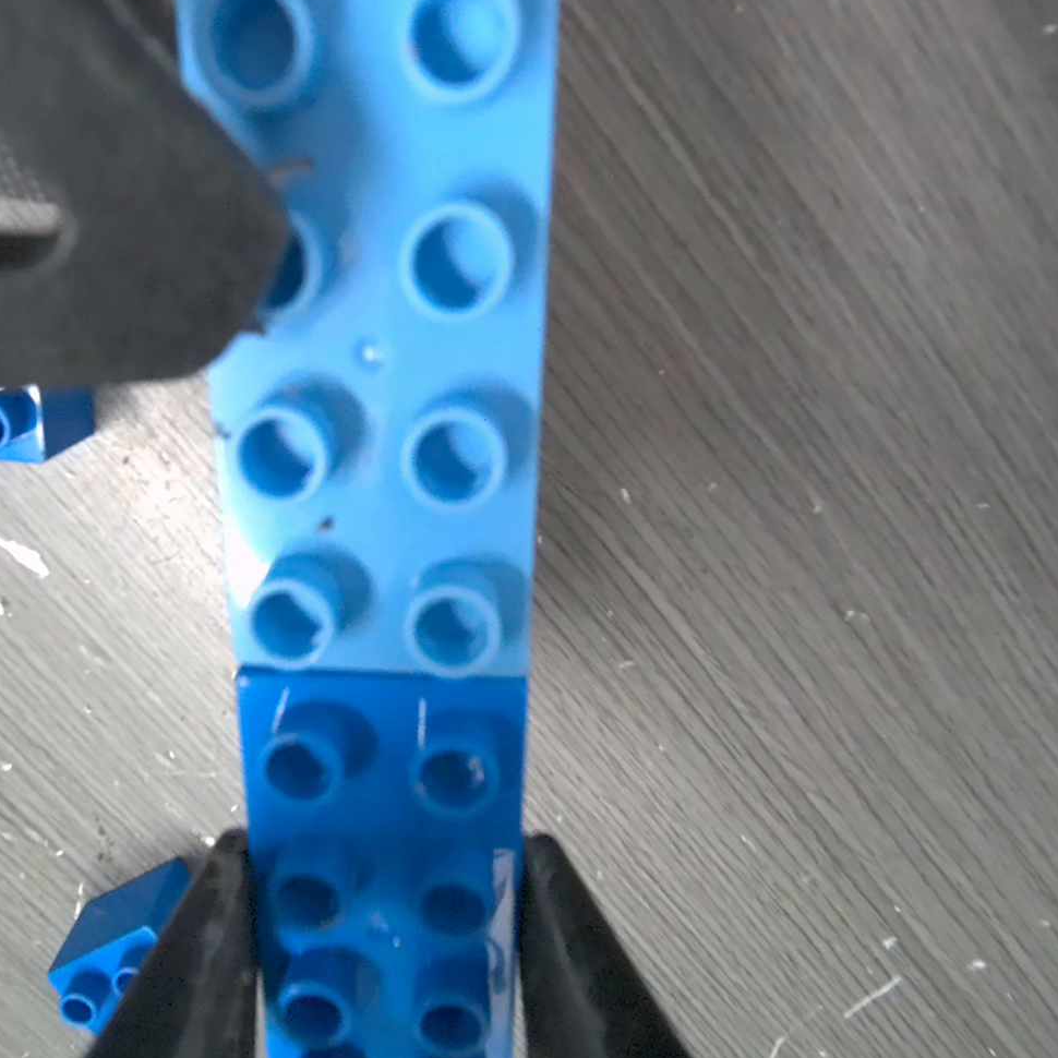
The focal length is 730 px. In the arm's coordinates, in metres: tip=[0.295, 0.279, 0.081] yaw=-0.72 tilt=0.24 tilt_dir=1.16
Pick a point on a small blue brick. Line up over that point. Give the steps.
Small blue brick: at (118, 924)
Going straight down, the gripper lands at: (428, 867)
Error right in the picture ≈ -0.075 m
Error up in the picture ≈ -0.067 m
Picture right, in the arm's axes = (cos(yaw), sin(yaw)) = (cos(-0.72), sin(-0.72)) = (0.752, -0.659)
Picture up, in the arm's axes = (-sin(yaw), cos(yaw)) = (0.659, 0.752)
Move = error right · picture right + error up · picture up = -0.075 · (0.752, -0.659) + (-0.067) · (0.659, 0.752) = (-0.101, -0.001) m
New position = tip + move = (0.295, 0.279) + (-0.101, -0.001) = (0.194, 0.278) m
Length of the move = √((-0.101)² + (-0.001)²) = 0.101 m
Lined up to begin with (within 0.02 m)? 0.101 ≥ 0.02, so no
